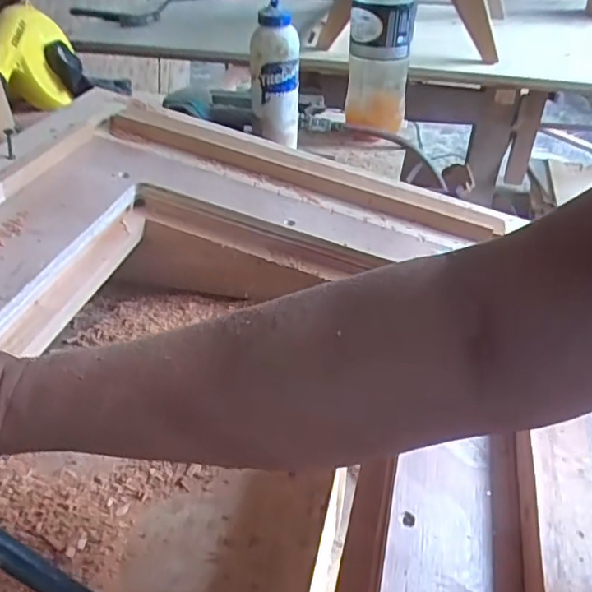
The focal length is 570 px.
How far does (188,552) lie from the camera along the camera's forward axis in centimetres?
37.1

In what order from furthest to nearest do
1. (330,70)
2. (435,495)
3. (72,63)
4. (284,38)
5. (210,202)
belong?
(330,70), (72,63), (284,38), (210,202), (435,495)

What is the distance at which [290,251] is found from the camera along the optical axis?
0.52 meters

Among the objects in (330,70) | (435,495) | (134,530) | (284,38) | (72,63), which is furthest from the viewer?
(330,70)

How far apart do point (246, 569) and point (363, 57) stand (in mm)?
687

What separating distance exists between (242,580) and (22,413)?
18.2 centimetres

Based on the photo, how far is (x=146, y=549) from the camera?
0.37 meters

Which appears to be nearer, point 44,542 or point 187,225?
point 44,542

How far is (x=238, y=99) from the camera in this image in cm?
89.7

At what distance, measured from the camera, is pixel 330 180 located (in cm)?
55.4

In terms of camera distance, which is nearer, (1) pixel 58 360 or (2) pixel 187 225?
(1) pixel 58 360

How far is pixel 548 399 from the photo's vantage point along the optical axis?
264 mm

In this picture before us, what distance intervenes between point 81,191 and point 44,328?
0.14 metres

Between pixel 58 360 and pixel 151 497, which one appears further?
pixel 151 497

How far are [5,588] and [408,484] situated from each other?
0.24 metres

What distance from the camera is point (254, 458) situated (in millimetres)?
281

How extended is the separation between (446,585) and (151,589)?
17.8 cm

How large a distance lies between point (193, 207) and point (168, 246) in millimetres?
47

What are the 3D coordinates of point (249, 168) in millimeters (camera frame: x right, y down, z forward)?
(-46, -125, 557)

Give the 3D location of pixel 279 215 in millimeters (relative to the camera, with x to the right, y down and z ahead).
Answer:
(-15, -73, 514)

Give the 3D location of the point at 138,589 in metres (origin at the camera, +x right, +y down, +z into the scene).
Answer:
(-0.097, 0.180, 0.351)

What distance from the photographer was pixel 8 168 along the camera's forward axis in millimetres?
461

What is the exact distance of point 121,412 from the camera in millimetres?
267
